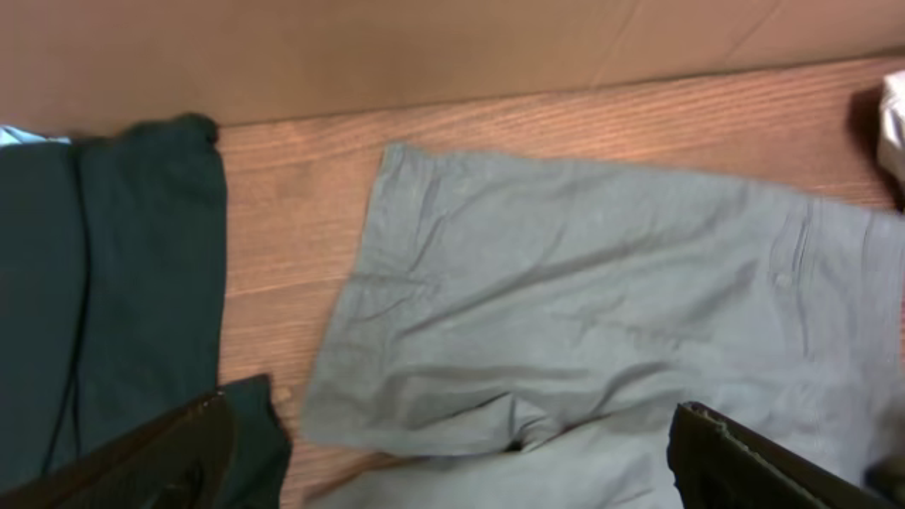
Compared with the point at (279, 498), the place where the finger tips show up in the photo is higher.
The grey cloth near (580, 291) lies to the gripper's right.
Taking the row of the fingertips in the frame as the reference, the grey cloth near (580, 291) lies above it.
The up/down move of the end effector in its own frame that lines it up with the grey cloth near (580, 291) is 0.15 metres down.
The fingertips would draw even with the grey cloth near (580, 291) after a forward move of 0.30 metres.
